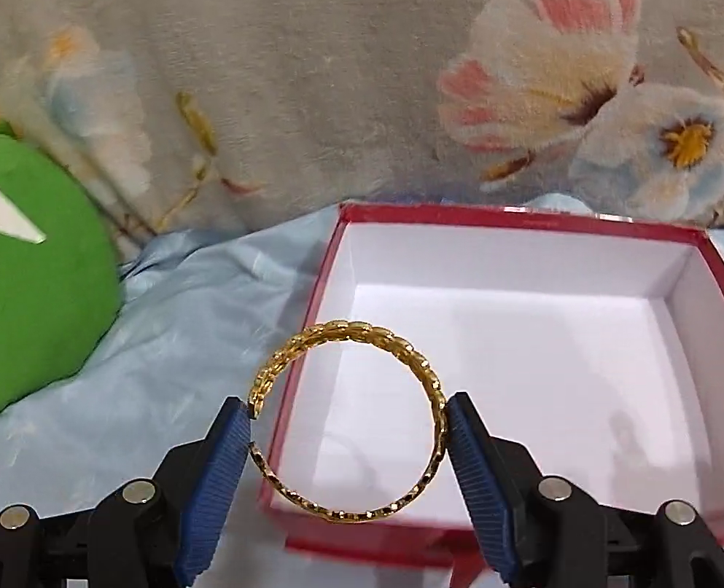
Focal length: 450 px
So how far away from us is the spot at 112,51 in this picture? It's 0.302 m away.
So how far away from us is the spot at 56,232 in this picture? It's 0.366 m away.
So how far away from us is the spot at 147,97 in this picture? It's 0.341 m away.
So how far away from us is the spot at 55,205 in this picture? It's 0.374 m away.
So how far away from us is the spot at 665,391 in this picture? It's 0.311 m away.
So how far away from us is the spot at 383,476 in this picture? It's 0.288 m away.
